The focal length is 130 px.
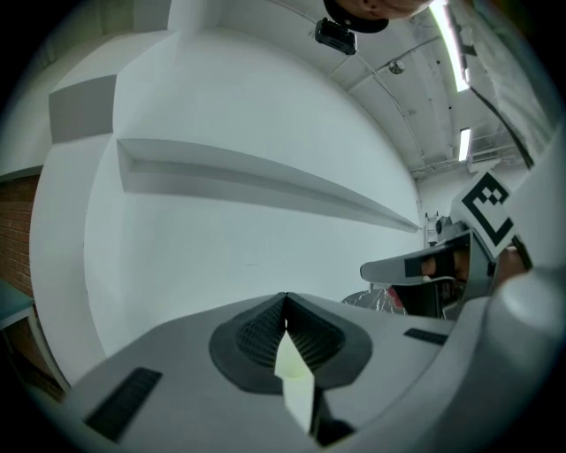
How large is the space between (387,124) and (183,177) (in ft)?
9.46

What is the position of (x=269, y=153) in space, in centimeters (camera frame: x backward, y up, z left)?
(-50.8, 30.3, 6.0)

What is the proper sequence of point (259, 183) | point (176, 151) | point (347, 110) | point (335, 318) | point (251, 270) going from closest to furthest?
point (335, 318) < point (176, 151) < point (251, 270) < point (259, 183) < point (347, 110)

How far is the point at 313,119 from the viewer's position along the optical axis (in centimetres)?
69.8

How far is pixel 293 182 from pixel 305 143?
0.22 m

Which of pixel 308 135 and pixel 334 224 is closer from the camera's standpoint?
pixel 308 135

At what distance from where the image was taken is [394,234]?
5.197ft

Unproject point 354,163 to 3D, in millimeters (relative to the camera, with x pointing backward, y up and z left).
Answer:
(-869, 474, -520)

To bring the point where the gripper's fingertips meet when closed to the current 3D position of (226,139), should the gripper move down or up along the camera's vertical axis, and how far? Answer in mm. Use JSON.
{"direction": "up", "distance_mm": 379}

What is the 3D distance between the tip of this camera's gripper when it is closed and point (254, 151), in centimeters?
51.7

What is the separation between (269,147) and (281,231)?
0.40 metres

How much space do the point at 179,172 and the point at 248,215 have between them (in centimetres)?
36.3

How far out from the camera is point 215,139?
400 mm

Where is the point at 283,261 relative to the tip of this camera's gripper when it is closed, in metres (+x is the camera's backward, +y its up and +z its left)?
(-0.563, -0.124, 0.010)

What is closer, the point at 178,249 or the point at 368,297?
the point at 178,249

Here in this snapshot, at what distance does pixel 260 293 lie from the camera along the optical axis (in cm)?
59.4

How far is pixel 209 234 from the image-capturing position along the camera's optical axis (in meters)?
0.51

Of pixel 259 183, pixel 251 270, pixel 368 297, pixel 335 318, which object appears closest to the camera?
pixel 335 318

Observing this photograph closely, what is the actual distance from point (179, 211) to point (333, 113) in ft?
4.13

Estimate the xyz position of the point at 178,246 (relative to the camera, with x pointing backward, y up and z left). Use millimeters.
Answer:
(-445, -76, 417)

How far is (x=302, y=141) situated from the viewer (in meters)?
0.61

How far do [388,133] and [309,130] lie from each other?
2.37 metres

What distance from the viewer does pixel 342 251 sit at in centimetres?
91.7

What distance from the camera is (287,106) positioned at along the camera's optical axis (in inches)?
23.63

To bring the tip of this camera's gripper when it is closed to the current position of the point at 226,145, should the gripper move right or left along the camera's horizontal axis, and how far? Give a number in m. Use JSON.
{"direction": "left", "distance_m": 0.215}

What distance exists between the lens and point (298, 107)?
2.118 feet
